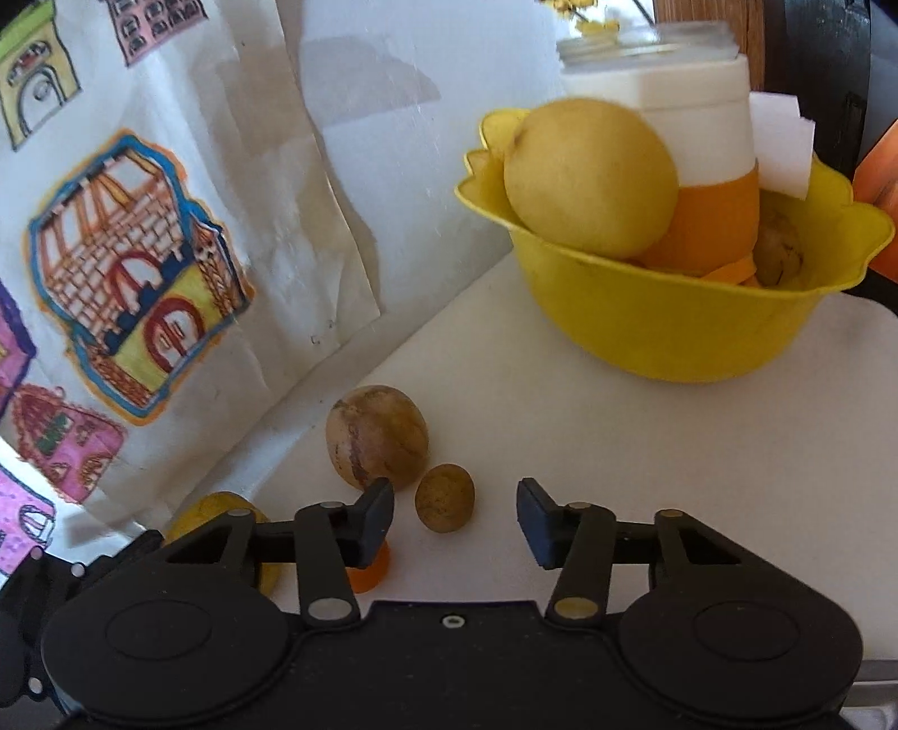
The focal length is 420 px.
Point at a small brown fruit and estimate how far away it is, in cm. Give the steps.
Pixel: (445, 497)
Opposite edges: (444, 464), (444, 533)
Size in pixels = 533 − 464 = 69 px
Real size ≈ 3.1 cm
Distance = focal length × real size / size in pixels = 420 × 3.1 / 69 = 18.9 cm
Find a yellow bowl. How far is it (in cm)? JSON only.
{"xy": [674, 332], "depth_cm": 14.6}
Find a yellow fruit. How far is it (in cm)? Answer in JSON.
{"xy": [590, 177], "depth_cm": 10.4}
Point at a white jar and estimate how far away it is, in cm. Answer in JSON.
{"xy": [674, 113], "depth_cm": 10.9}
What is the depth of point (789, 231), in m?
0.166
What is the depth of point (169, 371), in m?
0.151
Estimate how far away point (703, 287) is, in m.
0.106
